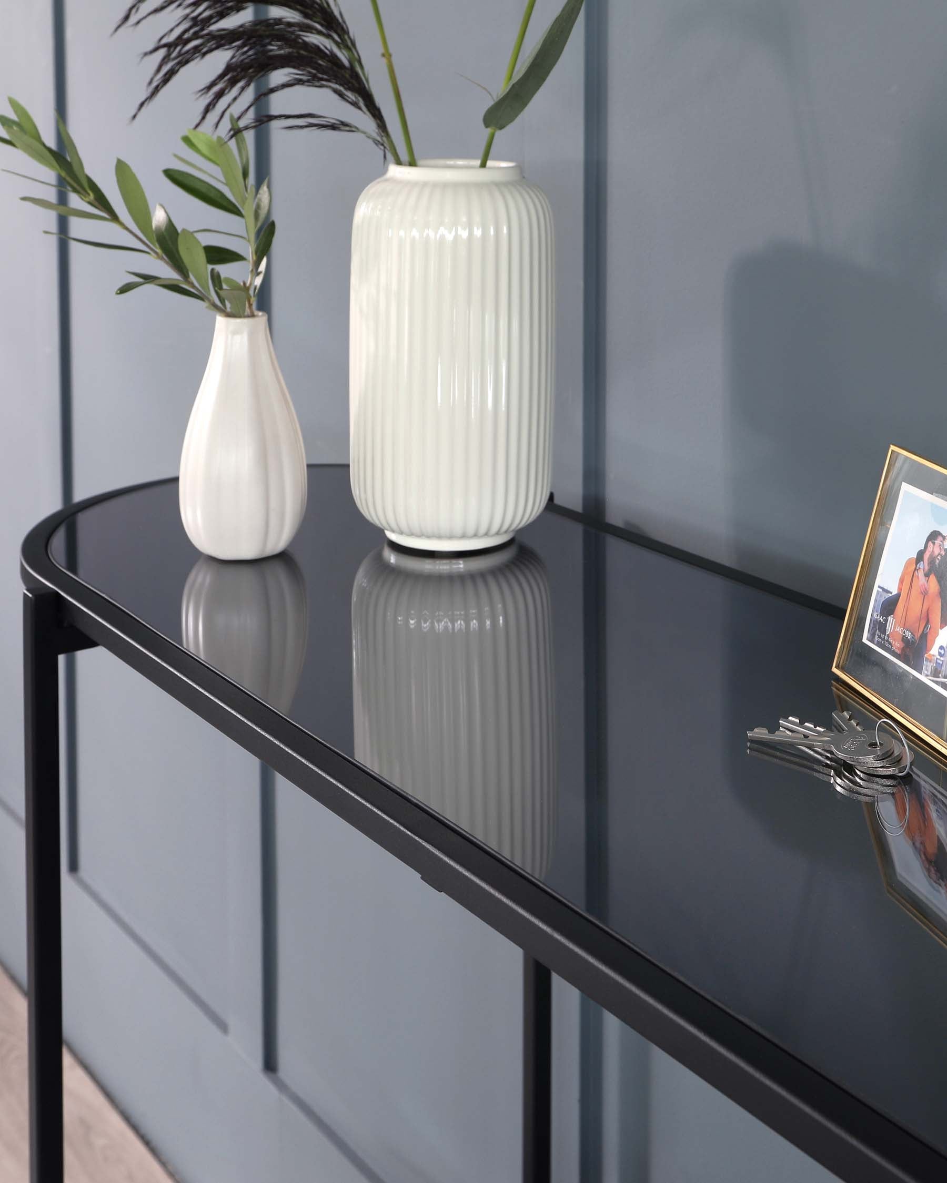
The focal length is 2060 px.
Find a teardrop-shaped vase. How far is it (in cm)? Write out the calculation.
Position in the image: (243, 450)
Edges: (240, 556), (243, 317)
Size in pixels = √((243 − 240)² + (556 − 317)²) = 239 px
True size ≈ 14.1 cm
Distance = focal length × true size / size in pixels = 2060 × 14.1 / 239 = 121.5 cm
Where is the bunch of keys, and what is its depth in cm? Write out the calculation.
Position in the image: (838, 754)
Edges: (747, 734), (909, 769)
Size in pixels = √((909 − 747)² + (769 − 734)²) = 166 px
True size ≈ 7.5 cm
Distance = focal length × true size / size in pixels = 2060 × 7.5 / 166 = 93.1 cm
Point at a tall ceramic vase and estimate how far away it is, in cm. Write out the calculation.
Position in the image: (452, 352)
Edges: (449, 550), (452, 160)
Size in pixels = √((452 − 449)² + (550 − 160)²) = 390 px
True size ≈ 22.0 cm
Distance = focal length × true size / size in pixels = 2060 × 22.0 / 390 = 116.2 cm
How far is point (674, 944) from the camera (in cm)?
80.4
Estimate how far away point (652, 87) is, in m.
1.23
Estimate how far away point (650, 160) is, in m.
1.24
